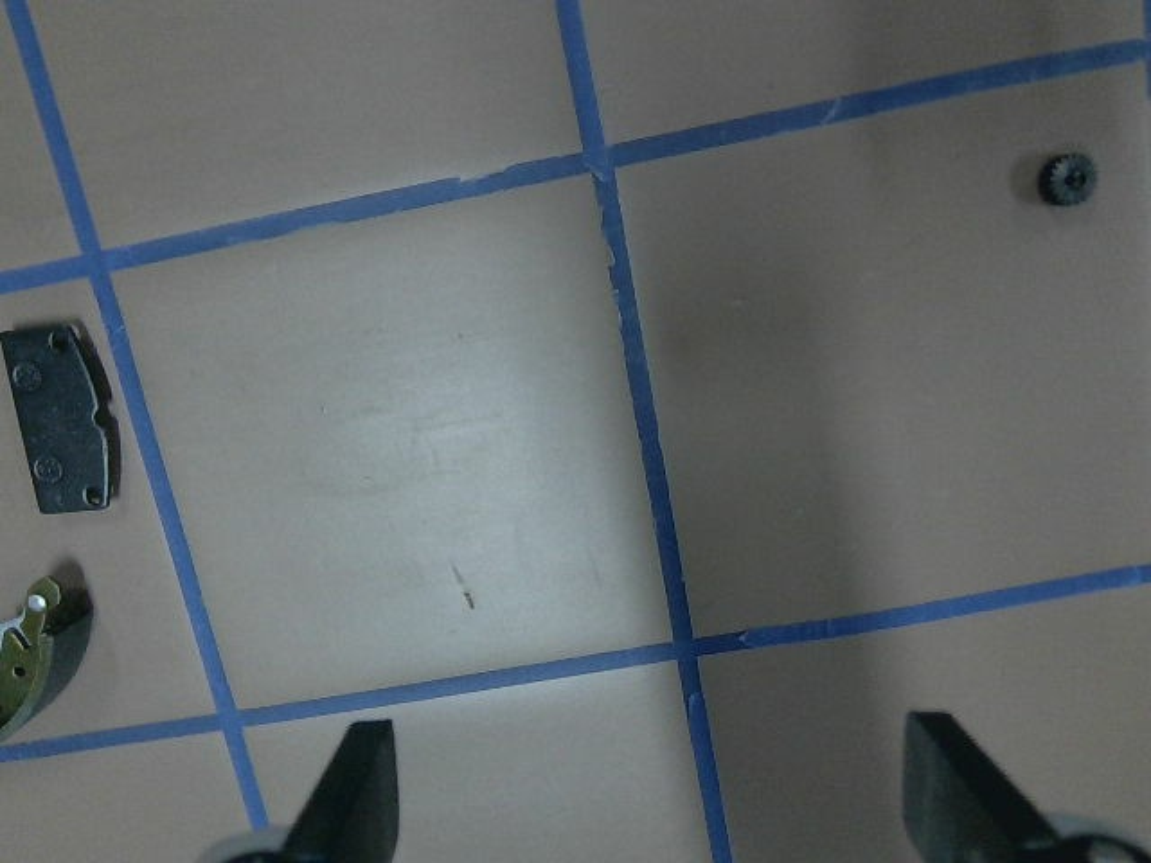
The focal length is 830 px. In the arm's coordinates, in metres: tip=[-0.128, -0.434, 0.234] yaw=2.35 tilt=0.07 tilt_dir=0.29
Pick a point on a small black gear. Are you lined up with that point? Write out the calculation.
Small black gear: pixel (1069, 175)
Spot straight below the gripper: (626, 464)
Error right in the picture: about 0.196 m
Error up in the picture: about 0.128 m
Picture right, in the arm's axes = (cos(yaw), sin(yaw)) = (cos(2.35), sin(2.35)) = (-0.703, 0.711)
Picture up, in the arm's axes = (-sin(yaw), cos(yaw)) = (-0.711, -0.703)
Move = error right * picture right + error up * picture up = 0.196 * (-0.703, 0.711) + 0.128 * (-0.711, -0.703) = (-0.229, 0.049) m
Goal = tip + move = (-0.128, -0.434) + (-0.229, 0.049) = (-0.357, -0.385) m
Distance to move = sqrt((-0.229)^2 + 0.049^2) = 0.234 m
Lined up (within 0.02 m)? 0.234 >= 0.02, so no
